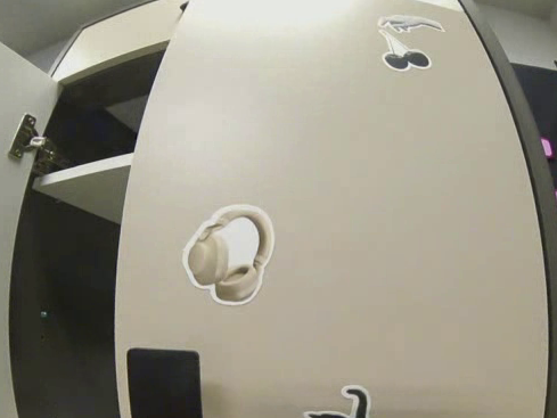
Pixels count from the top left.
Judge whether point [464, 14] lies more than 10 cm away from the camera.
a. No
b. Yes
b
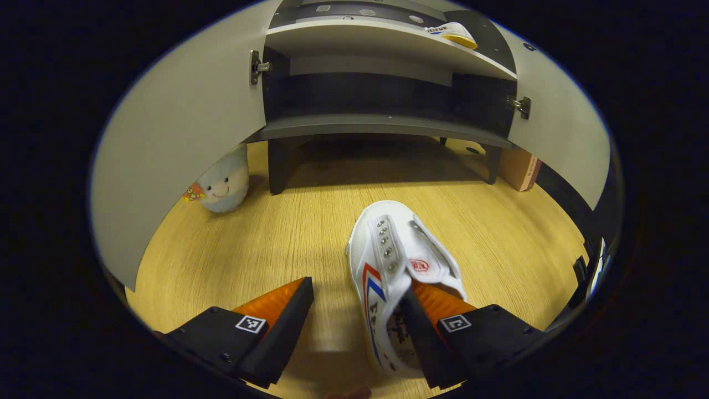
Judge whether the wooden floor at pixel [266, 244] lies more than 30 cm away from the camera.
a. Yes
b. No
b
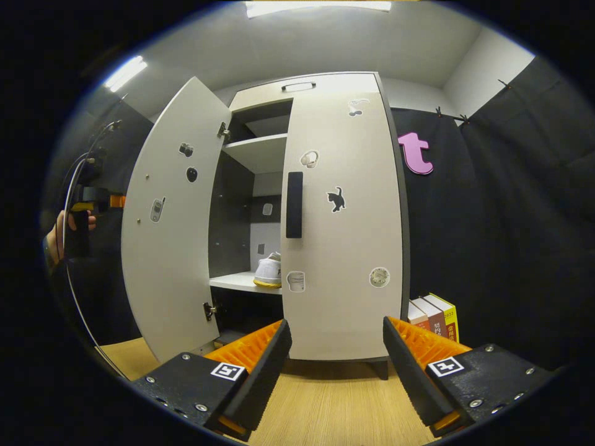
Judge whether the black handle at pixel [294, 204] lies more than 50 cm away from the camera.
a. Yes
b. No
b
